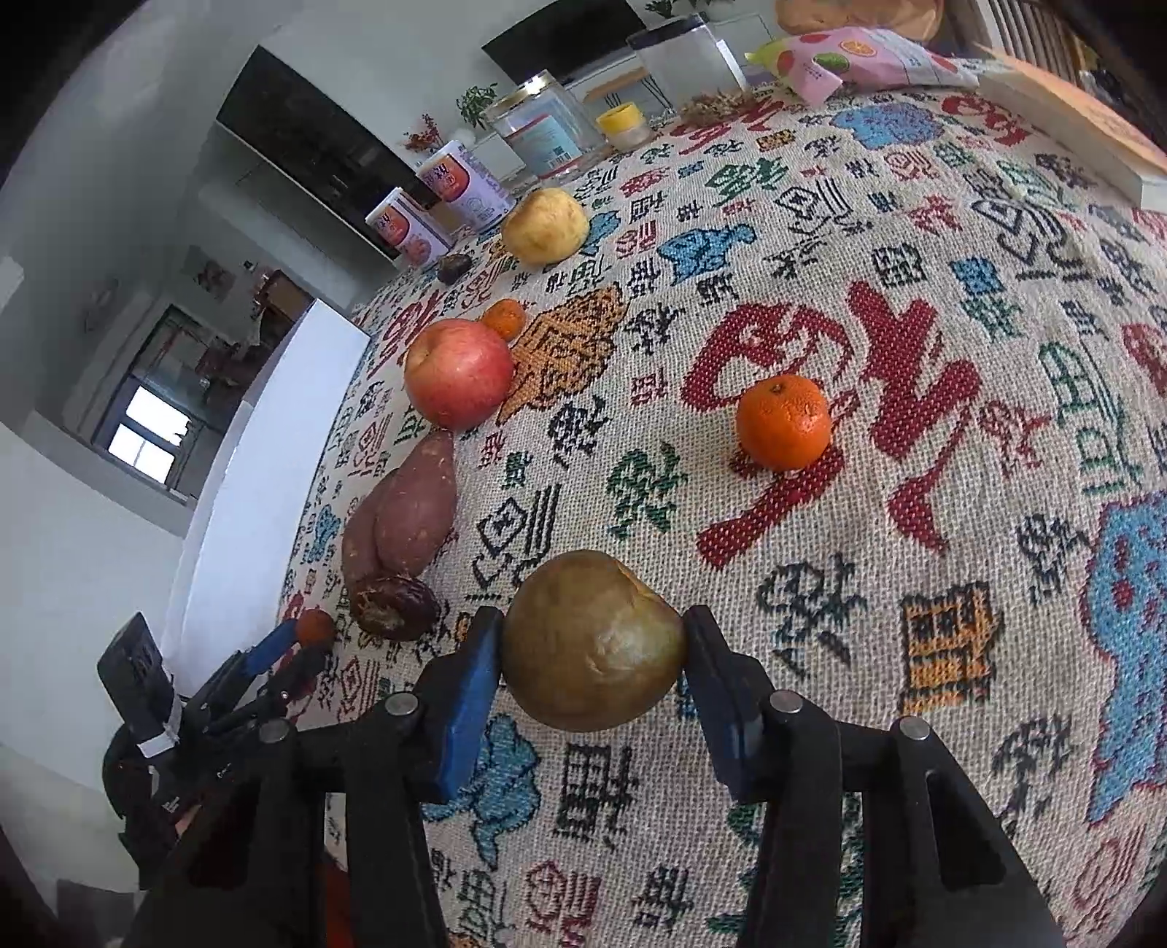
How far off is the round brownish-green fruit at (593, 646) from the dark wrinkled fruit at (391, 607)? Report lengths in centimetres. Around 13.9 cm.
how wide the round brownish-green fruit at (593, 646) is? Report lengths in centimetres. roughly 4.3 cm
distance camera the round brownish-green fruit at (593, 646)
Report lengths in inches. Somewhere near 3.7 in.
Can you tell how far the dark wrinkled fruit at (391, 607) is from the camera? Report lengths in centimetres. The depth is 19.4 cm.
